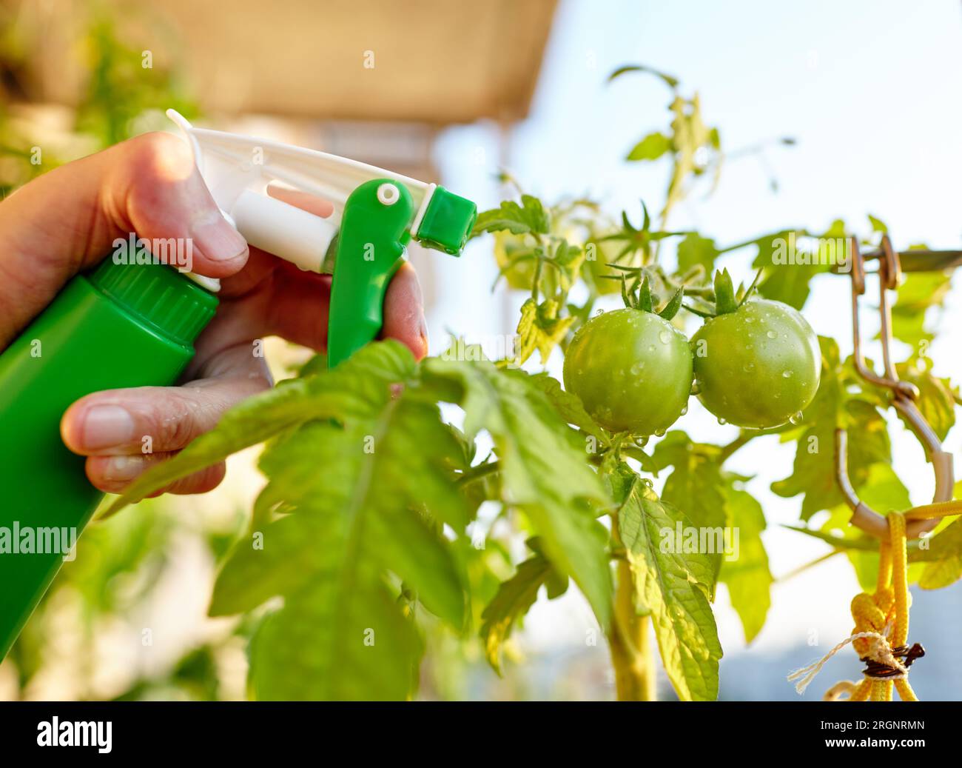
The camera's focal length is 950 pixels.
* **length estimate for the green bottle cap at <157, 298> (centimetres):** 4.3
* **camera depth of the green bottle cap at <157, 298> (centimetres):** 32.8
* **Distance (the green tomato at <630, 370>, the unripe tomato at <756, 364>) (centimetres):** 4.3
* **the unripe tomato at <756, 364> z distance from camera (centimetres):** 30.7
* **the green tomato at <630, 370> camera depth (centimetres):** 29.7
